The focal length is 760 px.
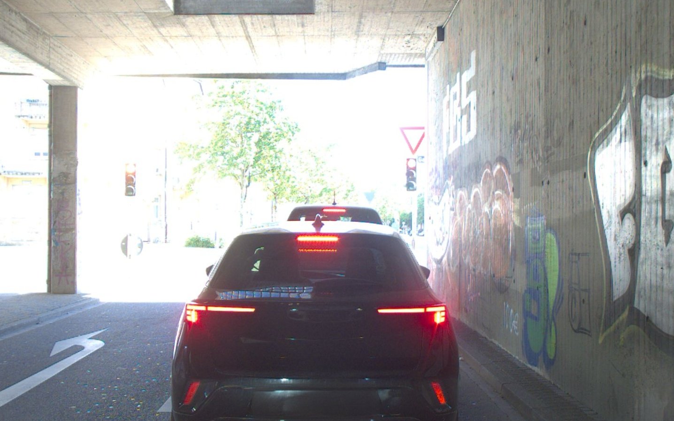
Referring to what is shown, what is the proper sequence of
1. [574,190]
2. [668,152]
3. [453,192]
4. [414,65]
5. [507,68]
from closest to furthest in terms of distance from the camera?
[668,152] < [574,190] < [507,68] < [453,192] < [414,65]

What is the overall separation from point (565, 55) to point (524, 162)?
1.59 m

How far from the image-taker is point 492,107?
9854 millimetres

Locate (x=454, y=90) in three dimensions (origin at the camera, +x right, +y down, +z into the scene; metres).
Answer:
(1.97, -1.92, 12.71)

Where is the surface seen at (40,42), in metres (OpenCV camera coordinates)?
(-5.15, -2.77, 13.36)

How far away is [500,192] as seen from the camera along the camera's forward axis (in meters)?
9.46

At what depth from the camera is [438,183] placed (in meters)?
14.4

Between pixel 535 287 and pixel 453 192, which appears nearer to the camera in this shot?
pixel 535 287

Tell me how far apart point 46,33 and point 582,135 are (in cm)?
1051

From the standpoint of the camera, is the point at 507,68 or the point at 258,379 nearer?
the point at 258,379

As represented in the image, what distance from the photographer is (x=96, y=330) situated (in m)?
10.9

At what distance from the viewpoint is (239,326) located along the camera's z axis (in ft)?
14.4

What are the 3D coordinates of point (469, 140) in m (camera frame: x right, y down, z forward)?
(2.00, -1.01, 11.45)

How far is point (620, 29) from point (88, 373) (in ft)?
19.5

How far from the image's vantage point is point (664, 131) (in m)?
4.97

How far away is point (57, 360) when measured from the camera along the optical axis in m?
8.54

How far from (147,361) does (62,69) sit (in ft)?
26.2

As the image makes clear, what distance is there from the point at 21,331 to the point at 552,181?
7.65 m

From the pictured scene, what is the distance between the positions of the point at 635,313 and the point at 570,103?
214 centimetres

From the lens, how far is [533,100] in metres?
7.96

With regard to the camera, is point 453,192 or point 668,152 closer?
point 668,152

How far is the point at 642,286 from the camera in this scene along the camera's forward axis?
5222 mm

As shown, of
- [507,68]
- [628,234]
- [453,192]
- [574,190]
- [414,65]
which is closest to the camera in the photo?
[628,234]
